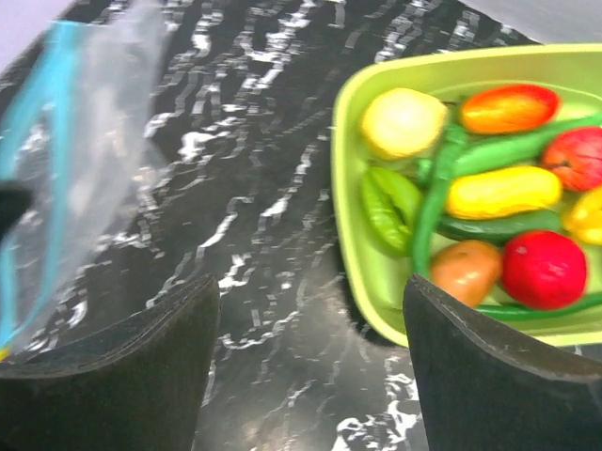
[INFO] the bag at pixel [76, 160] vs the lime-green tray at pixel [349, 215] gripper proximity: The lime-green tray
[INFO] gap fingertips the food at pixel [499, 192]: 0.318 m
